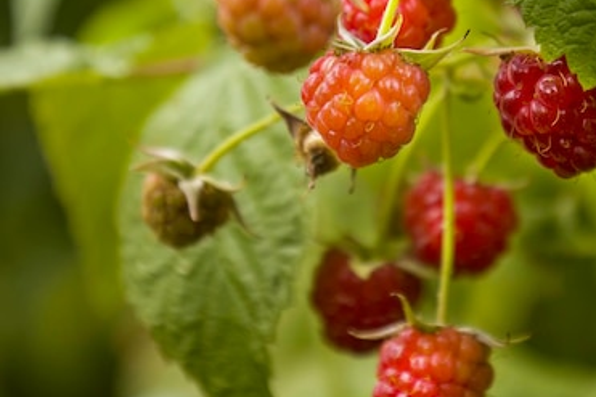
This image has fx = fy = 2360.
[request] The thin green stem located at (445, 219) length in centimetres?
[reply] around 3.6 centimeters
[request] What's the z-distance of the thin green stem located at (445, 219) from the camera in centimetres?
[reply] around 36.8 centimeters
